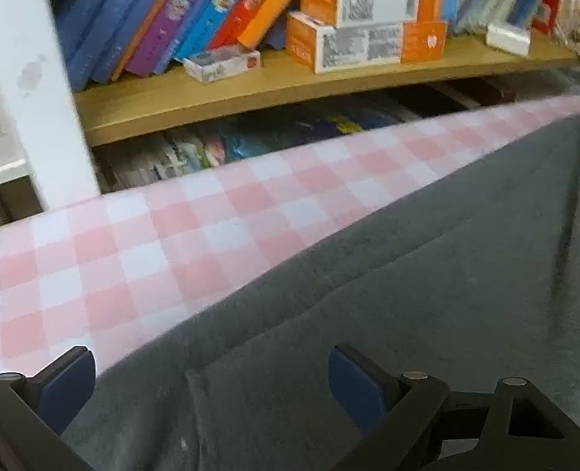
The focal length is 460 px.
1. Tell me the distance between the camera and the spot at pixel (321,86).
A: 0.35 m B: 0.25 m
A
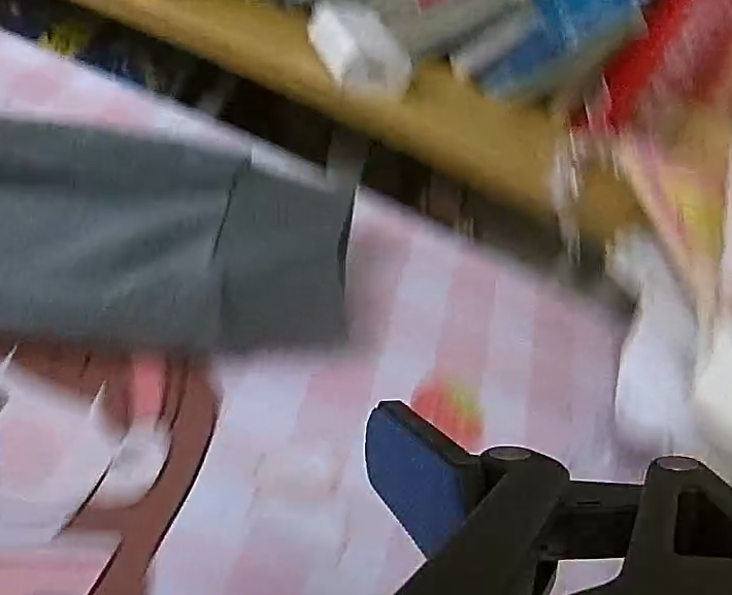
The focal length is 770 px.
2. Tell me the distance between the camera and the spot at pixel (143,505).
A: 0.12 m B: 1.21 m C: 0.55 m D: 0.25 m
D
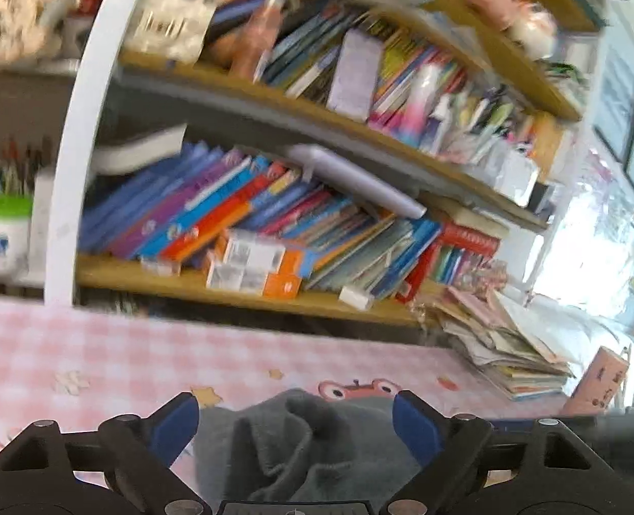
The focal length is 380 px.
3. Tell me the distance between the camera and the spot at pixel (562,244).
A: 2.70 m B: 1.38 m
B
